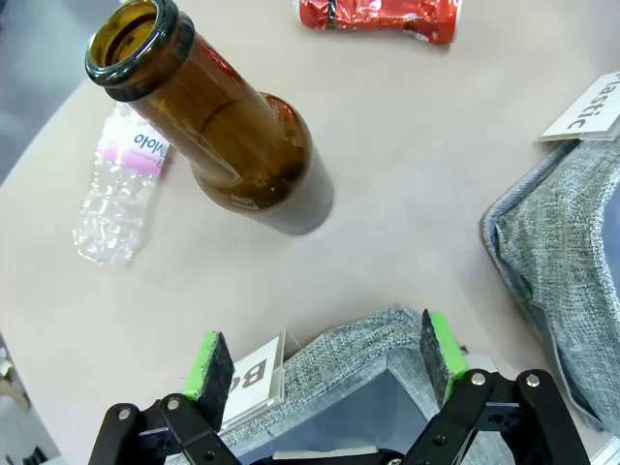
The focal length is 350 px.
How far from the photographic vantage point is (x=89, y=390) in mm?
263

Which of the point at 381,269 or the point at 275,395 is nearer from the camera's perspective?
the point at 275,395

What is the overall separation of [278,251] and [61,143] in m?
0.262

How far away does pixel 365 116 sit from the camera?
0.248 m

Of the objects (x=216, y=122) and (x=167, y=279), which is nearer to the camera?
(x=216, y=122)

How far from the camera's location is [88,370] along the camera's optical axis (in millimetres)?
264

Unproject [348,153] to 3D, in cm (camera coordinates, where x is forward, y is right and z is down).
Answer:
(24.7, 2.7, -6.1)

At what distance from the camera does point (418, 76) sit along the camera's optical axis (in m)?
0.245

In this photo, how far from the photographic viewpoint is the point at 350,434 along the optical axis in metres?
0.225

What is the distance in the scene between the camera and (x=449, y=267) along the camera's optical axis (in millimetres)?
230

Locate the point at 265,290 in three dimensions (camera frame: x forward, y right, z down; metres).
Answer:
(0.247, -0.031, 0.037)

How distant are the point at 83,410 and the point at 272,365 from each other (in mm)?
225

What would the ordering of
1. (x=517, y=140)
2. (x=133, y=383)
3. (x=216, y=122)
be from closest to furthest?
1. (x=216, y=122)
2. (x=517, y=140)
3. (x=133, y=383)

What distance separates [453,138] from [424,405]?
193 mm

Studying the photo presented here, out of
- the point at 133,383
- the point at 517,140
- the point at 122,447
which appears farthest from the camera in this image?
the point at 133,383

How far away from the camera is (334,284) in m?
0.241

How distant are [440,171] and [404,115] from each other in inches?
1.95

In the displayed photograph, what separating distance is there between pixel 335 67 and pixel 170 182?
16.0 cm

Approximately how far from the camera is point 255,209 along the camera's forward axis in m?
0.153

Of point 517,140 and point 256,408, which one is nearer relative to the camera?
point 256,408

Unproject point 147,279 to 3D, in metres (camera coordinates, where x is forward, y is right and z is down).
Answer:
(0.262, -0.131, 0.033)

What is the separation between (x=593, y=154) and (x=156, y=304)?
12.62 inches

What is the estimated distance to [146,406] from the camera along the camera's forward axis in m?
0.253
